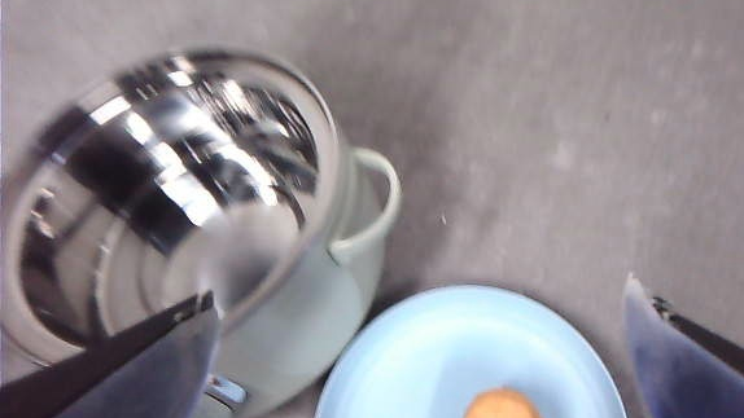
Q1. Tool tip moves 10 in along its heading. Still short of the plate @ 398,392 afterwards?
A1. no

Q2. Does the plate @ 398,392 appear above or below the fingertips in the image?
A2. The plate @ 398,392 appears below the fingertips in the image.

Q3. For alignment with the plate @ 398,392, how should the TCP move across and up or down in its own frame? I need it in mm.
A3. The gripper should go 18 mm to the left and 206 mm down.

